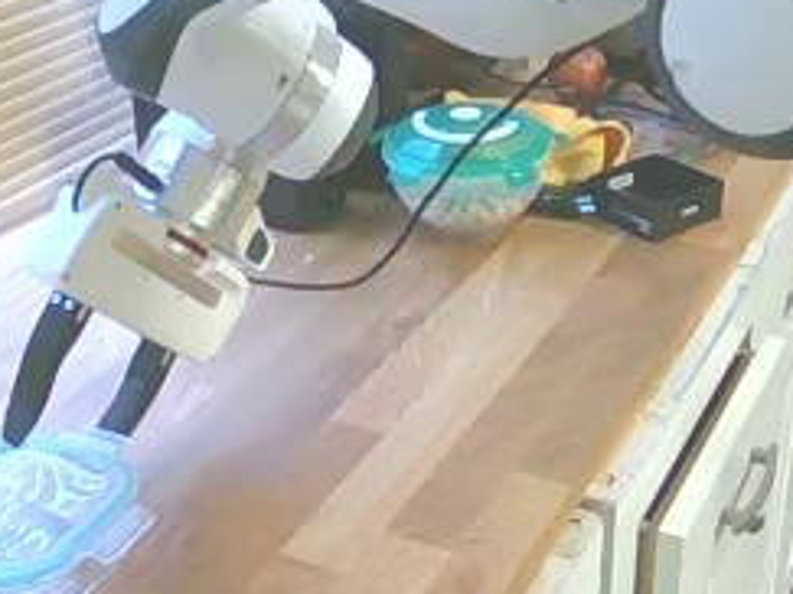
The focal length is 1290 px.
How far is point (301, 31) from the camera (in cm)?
77.2
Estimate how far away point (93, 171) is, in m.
0.798
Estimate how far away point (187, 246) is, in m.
0.857
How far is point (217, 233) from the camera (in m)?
0.855
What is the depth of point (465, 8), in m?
0.621
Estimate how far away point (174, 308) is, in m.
0.887
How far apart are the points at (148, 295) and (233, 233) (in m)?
0.070
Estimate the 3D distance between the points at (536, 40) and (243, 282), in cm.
36.7
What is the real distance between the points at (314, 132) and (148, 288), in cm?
16.7
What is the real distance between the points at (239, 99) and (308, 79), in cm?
4.3
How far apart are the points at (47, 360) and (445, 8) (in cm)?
35.5
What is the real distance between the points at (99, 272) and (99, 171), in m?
0.064
